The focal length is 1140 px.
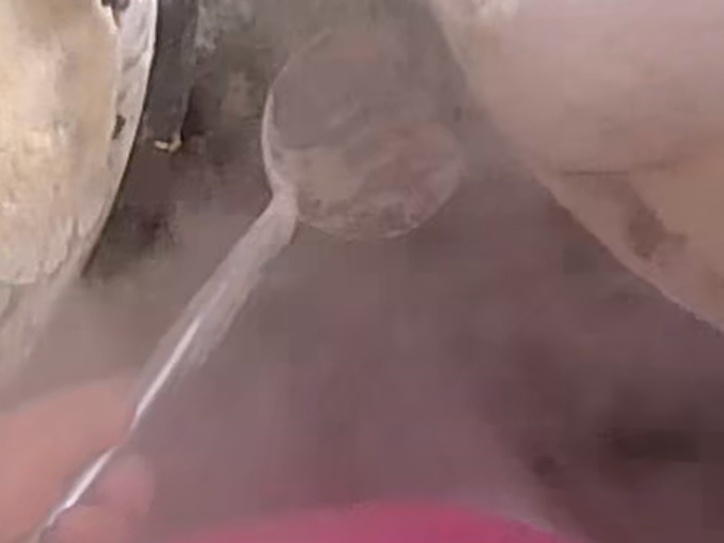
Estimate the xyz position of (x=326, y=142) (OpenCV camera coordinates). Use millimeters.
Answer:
(-20, -67, 596)

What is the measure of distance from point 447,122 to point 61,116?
205 mm

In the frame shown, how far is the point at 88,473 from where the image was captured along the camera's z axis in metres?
0.419

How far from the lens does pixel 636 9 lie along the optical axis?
1.678 ft

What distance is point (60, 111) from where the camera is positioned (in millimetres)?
521

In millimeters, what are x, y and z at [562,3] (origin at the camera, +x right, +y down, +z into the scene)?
(87, -118, 515)

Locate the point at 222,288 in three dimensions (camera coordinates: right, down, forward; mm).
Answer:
(-63, 8, 507)

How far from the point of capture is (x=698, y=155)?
1.746 feet

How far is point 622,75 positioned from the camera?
1.694 ft

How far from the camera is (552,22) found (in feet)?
1.693

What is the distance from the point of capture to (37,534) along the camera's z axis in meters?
0.399

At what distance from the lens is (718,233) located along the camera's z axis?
540mm

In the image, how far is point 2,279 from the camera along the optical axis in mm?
519
